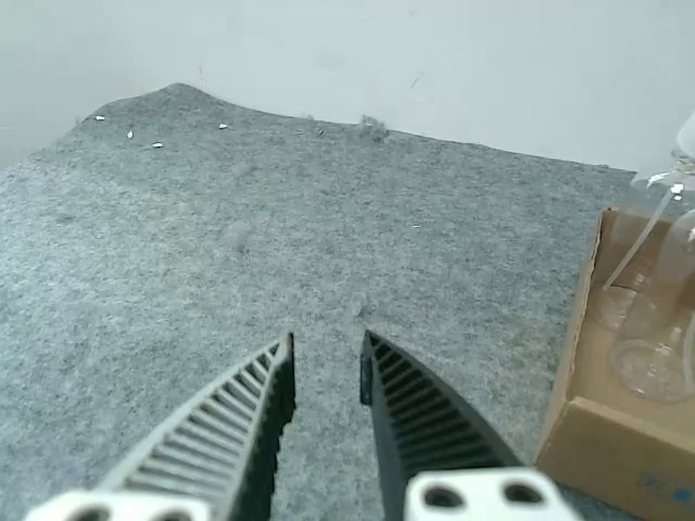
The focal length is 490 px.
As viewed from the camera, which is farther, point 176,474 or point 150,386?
point 150,386

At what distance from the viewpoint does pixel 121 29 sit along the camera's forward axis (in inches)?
24.36

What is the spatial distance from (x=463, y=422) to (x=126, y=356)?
26.4cm

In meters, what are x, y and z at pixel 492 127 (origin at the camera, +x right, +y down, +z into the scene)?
(0.155, -0.146, 0.523)

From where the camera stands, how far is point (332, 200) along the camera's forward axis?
42.9 cm

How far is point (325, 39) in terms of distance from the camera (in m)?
0.54

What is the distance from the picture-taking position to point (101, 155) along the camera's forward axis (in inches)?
18.93

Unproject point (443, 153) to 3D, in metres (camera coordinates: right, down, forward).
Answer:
(0.096, -0.111, 0.488)

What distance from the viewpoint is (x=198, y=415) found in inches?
3.86

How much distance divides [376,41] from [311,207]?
0.22 m

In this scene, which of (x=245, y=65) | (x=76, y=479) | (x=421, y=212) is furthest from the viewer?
(x=245, y=65)

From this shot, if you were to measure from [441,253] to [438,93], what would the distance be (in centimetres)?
22.9

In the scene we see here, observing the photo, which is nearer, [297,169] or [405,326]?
[405,326]

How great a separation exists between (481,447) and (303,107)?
1.812ft

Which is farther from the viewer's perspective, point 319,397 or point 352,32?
point 352,32

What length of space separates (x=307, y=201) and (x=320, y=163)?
6.3cm

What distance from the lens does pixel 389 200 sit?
0.43 meters

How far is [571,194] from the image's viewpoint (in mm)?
440

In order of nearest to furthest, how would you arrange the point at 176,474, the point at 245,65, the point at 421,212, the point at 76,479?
the point at 176,474 → the point at 76,479 → the point at 421,212 → the point at 245,65

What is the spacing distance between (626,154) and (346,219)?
29.6 cm

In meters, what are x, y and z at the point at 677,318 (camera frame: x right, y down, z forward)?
(0.189, 0.031, 0.282)

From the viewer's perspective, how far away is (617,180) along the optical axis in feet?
1.50

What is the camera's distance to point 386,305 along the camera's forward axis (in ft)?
1.11
